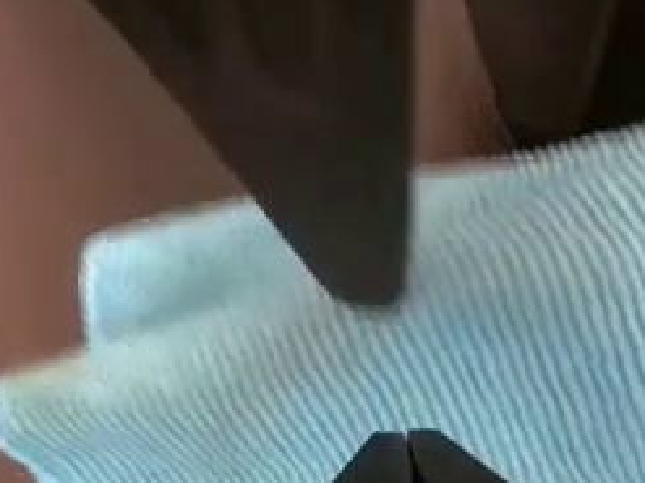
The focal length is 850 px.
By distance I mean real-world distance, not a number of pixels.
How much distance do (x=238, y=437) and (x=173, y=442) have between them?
1.2 cm

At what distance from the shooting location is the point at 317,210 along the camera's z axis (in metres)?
0.110

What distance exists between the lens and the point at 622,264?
0.128 metres

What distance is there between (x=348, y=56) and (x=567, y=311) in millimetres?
61

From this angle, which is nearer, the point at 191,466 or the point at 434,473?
the point at 434,473

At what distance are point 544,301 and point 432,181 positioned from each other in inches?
1.13

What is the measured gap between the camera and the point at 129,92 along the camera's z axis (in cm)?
19.6

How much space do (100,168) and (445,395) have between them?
0.099 meters

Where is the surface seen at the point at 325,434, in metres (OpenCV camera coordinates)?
(0.000, 0.031, 0.135)

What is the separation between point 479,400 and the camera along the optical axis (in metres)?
0.130

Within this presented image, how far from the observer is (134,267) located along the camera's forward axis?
6.32 inches

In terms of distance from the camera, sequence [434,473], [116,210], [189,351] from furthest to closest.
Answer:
[116,210], [189,351], [434,473]

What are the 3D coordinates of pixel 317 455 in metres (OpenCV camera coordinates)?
(-0.001, 0.035, 0.135)

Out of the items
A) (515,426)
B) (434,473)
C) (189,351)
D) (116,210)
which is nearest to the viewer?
(434,473)

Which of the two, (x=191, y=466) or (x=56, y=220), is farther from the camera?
(x=56, y=220)

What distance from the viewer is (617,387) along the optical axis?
124 mm

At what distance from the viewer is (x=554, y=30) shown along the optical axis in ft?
0.478

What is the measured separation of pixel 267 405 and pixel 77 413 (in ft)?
0.122

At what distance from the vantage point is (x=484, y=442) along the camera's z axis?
0.128m

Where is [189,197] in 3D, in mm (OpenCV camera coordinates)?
(-28, -9, 179)

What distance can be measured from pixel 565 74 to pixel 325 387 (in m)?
0.067

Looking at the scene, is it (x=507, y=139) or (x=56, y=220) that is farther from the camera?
(x=56, y=220)

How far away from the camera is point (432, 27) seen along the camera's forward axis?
6.79 inches
